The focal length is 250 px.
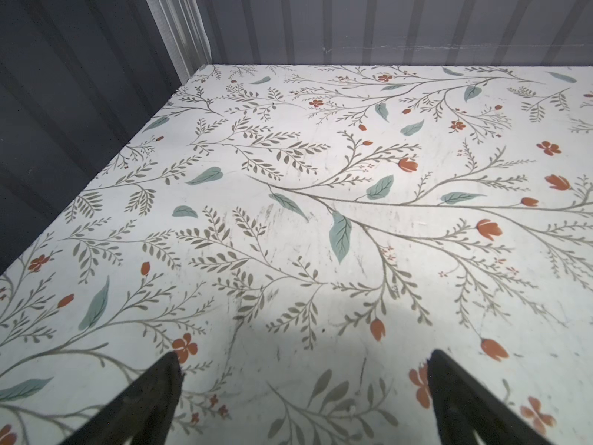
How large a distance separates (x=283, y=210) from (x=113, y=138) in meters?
0.252

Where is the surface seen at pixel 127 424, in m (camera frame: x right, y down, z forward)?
(-0.045, 0.051, 0.068)

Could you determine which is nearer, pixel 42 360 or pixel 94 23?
pixel 42 360

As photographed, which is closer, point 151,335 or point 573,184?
point 151,335

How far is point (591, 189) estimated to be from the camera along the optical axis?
17.2 cm

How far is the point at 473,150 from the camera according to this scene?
208 mm

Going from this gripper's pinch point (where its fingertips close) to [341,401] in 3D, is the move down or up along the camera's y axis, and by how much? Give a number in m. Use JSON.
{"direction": "down", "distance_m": 0.029}

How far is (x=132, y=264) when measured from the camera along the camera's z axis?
178 millimetres

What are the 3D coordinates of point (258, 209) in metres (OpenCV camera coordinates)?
(-0.029, -0.009, 0.195)

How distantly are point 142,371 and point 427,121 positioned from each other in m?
0.287

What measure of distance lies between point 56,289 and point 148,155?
13.1 centimetres

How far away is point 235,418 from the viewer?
0.391 ft

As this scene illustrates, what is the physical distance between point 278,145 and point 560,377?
233mm

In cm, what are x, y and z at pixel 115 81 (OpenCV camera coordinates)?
(-21.2, -15.5, 29.9)

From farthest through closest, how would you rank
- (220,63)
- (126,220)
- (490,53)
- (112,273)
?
(220,63), (490,53), (126,220), (112,273)

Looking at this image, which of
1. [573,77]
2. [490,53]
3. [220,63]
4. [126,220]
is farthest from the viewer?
[220,63]

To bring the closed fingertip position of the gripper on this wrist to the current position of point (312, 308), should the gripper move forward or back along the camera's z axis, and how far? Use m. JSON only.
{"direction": "forward", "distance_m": 0.051}

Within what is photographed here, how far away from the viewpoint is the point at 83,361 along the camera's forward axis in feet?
0.469

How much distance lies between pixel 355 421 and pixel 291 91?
29.9 cm

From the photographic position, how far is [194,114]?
0.290 meters

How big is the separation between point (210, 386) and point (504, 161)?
25.5cm

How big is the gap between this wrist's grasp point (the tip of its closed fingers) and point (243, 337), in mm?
57

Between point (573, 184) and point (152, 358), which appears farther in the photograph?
point (573, 184)

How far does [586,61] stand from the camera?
0.300 meters

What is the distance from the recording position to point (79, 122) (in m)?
0.267

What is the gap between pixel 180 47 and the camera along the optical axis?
1.221 feet

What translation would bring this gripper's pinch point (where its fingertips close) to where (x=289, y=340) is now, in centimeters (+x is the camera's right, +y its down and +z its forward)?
(-0.5, 0.9, 4.3)
